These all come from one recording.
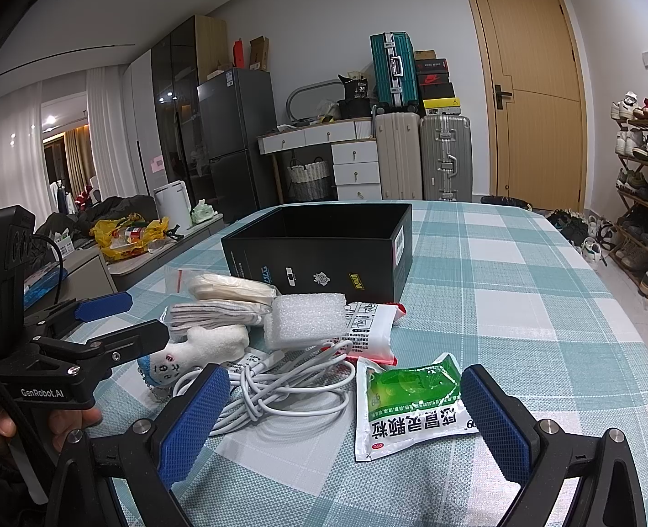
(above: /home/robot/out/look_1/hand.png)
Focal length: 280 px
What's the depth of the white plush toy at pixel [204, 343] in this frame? 184 mm
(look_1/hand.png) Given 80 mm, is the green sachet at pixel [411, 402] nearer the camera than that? No
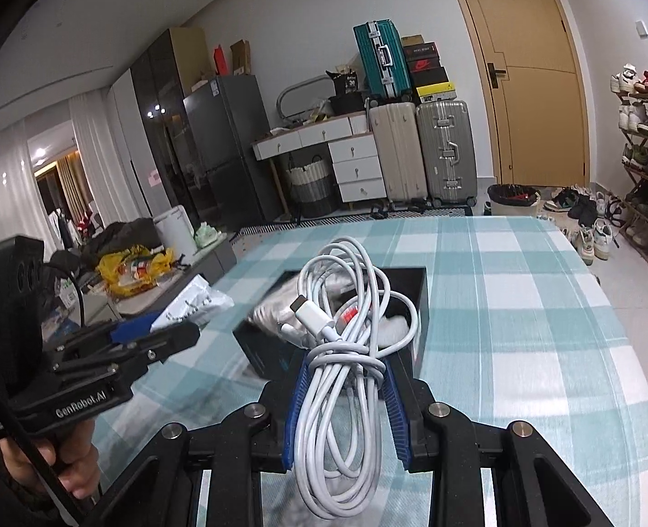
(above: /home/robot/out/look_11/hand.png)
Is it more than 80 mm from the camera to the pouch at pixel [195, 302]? Yes
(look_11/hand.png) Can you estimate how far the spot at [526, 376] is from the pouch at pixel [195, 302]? 299 mm
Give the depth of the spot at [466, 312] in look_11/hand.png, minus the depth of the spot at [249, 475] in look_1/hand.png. 182 mm
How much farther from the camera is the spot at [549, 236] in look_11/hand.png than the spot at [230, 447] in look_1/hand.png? 254 mm
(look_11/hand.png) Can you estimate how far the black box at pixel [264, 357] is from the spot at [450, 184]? 1803 mm
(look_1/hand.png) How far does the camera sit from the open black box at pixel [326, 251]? 235 mm
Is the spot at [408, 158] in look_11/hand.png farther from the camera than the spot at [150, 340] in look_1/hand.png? Yes
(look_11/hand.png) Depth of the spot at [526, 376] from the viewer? 200 mm
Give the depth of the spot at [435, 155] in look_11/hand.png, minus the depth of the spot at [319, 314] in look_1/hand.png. 1503 mm
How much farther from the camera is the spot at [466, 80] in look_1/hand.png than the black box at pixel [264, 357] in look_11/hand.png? 1423 mm
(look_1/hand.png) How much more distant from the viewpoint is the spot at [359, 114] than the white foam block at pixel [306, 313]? 1702 mm
